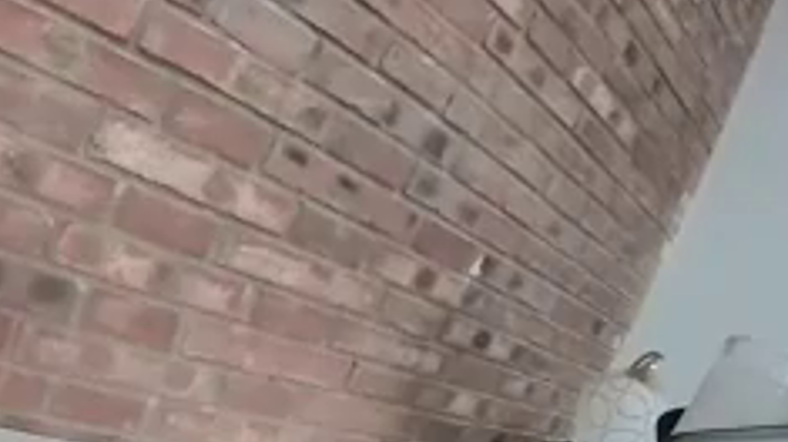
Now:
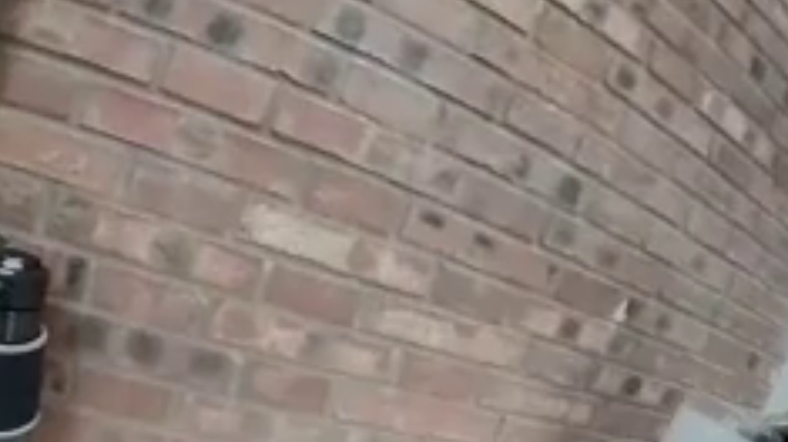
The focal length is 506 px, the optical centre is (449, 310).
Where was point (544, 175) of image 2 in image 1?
[412, 125]
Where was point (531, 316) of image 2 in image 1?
[388, 263]
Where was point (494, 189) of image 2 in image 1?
[361, 132]
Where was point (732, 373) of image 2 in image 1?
[578, 336]
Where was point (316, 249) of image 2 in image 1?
[173, 175]
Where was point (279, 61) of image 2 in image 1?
out of view
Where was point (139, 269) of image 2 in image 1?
out of view
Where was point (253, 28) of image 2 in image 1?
out of view
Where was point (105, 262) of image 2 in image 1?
out of view
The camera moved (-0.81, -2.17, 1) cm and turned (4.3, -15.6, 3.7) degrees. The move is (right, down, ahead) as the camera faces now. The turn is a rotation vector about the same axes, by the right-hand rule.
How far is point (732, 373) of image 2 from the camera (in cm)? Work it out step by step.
Same point in image 1: (578, 336)
Lens distortion: too large to triangulate
Depth by eye ~ 91.1 cm
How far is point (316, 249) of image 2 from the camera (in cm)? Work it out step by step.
Same point in image 1: (173, 175)
Lens distortion: too large to triangulate
Depth by eye ~ 54.9 cm
